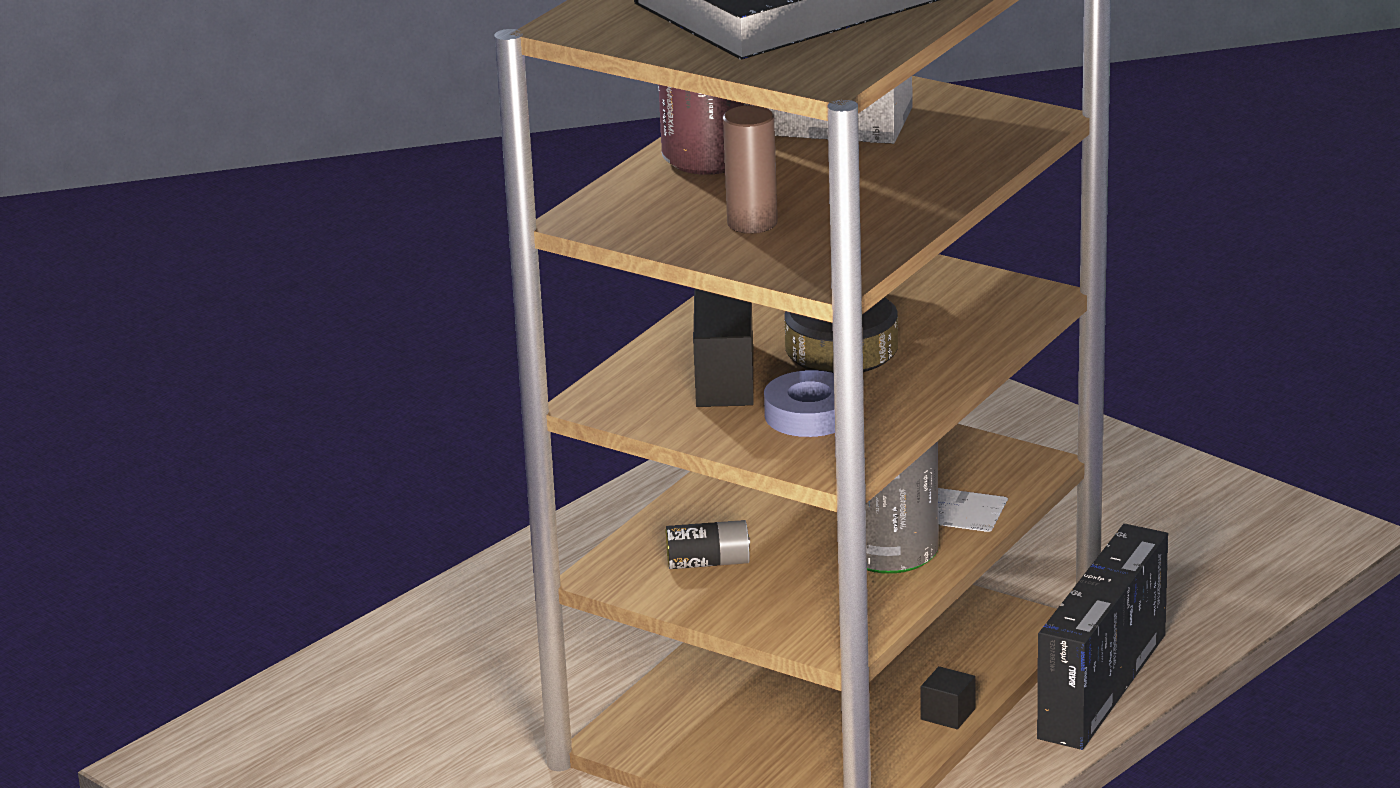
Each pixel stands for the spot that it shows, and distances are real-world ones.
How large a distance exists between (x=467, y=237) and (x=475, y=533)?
0.960 meters

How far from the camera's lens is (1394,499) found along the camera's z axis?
15.690 feet

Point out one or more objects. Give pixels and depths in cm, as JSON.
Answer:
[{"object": "box", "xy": [1101, 636], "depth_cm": 266.1}, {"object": "cylinder", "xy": [750, 169], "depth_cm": 242.2}]

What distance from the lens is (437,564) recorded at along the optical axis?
4729mm

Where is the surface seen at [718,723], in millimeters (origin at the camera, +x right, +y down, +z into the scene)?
(14, 258, 2703)

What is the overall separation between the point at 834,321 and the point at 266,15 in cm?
361.6

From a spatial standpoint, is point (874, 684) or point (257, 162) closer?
point (874, 684)

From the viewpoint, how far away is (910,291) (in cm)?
268.9

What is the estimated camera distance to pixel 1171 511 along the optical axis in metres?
2.990

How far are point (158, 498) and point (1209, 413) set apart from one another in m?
1.519

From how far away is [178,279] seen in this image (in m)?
5.548

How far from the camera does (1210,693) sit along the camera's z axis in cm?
276.0

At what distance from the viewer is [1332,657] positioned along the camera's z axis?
4.435 metres

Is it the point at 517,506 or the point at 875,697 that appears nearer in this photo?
the point at 875,697

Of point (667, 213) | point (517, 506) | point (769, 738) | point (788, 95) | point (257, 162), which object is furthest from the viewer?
point (257, 162)

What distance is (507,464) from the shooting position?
4.968 meters

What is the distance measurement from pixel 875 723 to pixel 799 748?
2.66 inches

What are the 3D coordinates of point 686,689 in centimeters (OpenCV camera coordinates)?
(-1.1, 23.5, 274.8)
